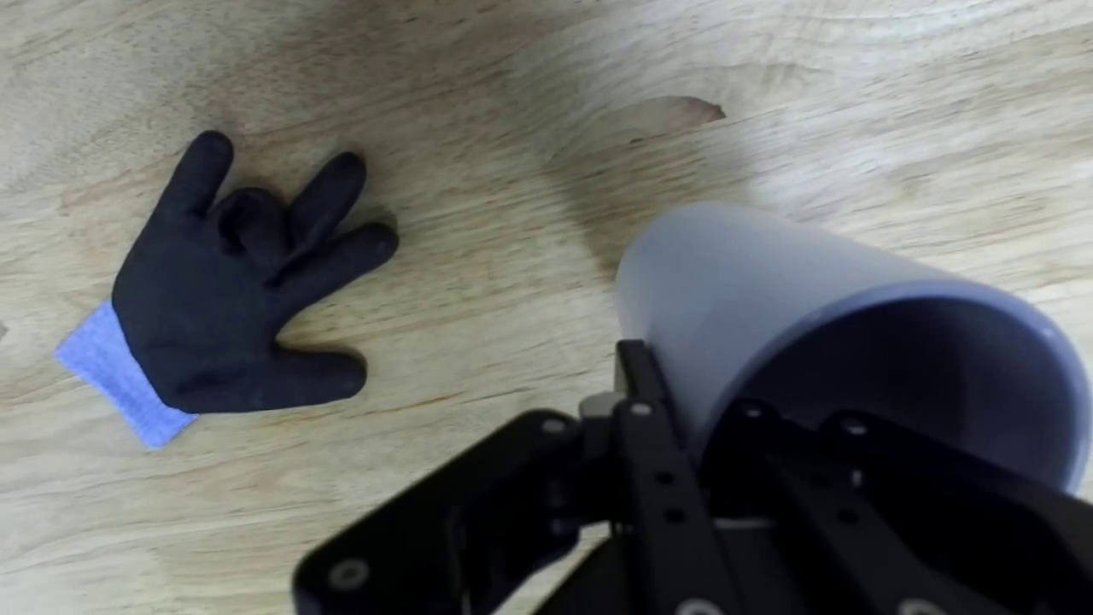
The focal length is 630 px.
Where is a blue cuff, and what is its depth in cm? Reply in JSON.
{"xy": [92, 353], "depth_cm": 31.8}
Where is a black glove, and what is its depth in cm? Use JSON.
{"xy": [233, 263], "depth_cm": 28.1}
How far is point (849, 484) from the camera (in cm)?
9.7
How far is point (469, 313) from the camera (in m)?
0.298
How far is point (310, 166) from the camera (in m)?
0.283
